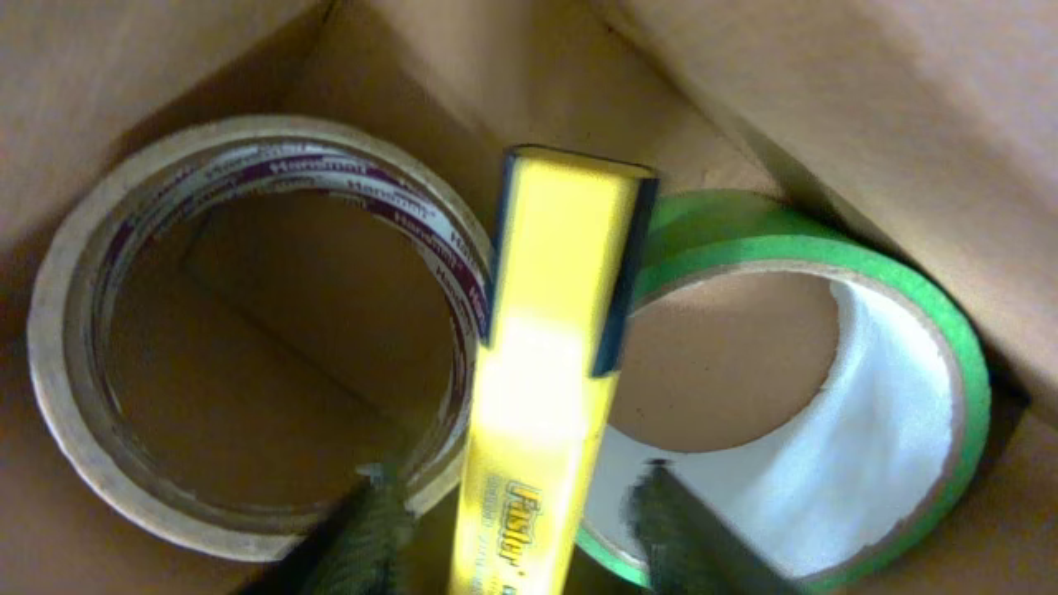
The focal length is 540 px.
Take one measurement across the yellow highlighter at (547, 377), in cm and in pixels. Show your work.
True size ~ 2.2 cm
Edges: (477, 367), (614, 388)
Apparent size = sqrt((614 - 477)**2 + (388 - 367)**2) = 139 px
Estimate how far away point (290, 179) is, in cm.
12.6
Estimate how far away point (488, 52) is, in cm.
13.4
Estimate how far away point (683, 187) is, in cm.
14.1
